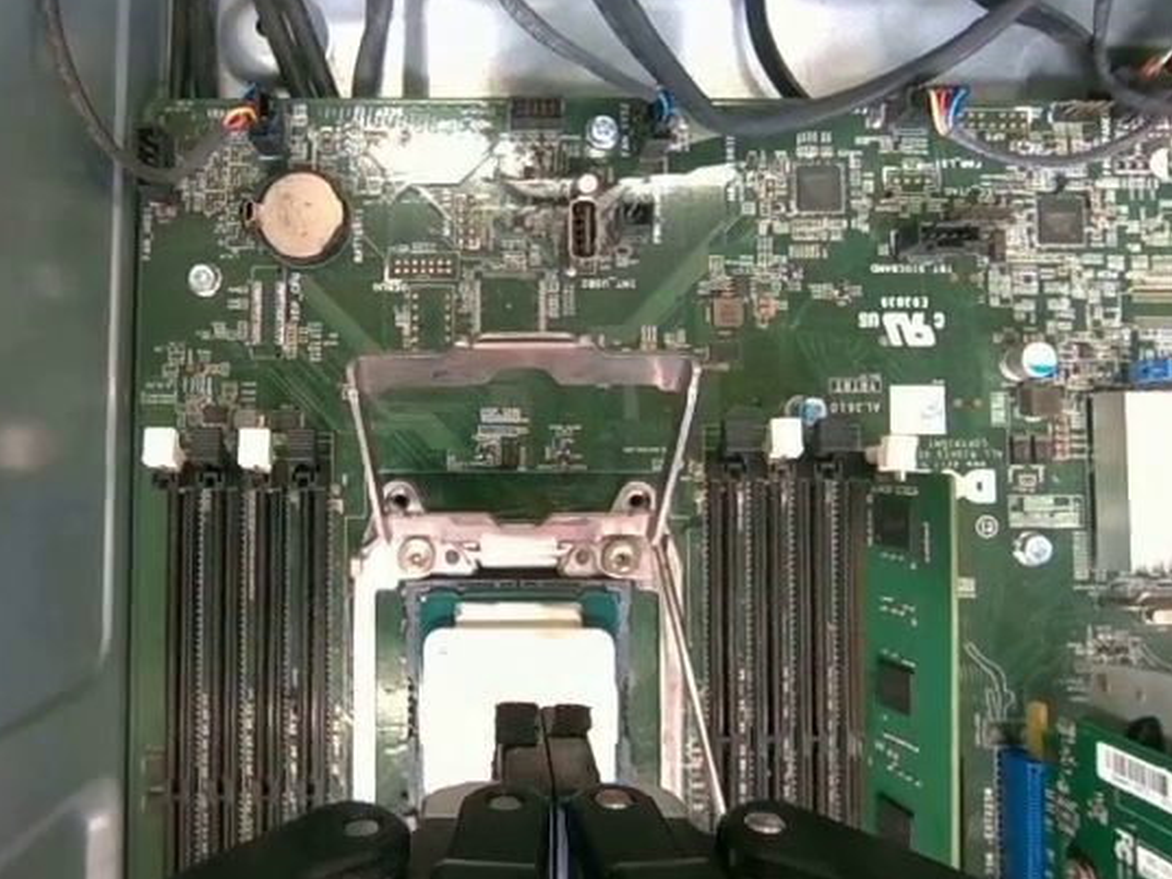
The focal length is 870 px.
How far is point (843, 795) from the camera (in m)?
0.196
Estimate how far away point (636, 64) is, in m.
0.219
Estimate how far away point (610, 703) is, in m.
0.190
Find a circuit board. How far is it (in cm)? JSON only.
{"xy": [900, 317], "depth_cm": 20.4}
